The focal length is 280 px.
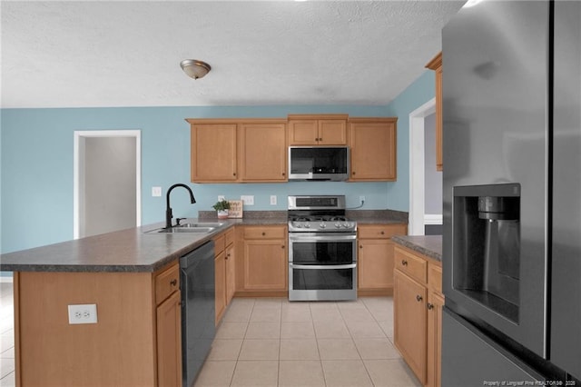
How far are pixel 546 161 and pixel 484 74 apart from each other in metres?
0.31

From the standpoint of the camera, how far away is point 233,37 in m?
2.09

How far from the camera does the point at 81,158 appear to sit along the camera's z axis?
12.4 feet

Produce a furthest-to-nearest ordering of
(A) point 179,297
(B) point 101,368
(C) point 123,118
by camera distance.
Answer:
(C) point 123,118 > (A) point 179,297 > (B) point 101,368

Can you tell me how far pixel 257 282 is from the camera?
3.19 m

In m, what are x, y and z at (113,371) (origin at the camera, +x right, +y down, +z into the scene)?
(-0.74, 0.74, 1.19)

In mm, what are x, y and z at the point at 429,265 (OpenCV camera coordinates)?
(727, 376, 1479)

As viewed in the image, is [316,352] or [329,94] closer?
[316,352]

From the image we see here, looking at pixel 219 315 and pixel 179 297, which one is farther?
pixel 219 315

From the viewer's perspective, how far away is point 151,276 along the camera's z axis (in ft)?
3.97

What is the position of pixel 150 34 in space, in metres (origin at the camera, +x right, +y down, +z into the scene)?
(-1.01, -1.14, 2.05)

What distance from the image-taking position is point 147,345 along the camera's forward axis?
1.19m

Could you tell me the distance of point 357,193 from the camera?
3.77m

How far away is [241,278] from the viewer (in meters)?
3.19

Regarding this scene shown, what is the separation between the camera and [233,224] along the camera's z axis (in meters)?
3.11

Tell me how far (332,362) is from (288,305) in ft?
3.60

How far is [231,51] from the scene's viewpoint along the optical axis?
2287 mm

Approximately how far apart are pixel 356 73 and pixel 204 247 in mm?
2094

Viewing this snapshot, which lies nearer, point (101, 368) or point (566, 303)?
point (566, 303)

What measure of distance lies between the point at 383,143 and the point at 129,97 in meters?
3.09

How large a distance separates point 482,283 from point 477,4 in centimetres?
83

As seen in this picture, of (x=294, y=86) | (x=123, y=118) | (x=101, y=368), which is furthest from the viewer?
(x=123, y=118)

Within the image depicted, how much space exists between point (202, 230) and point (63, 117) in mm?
2778
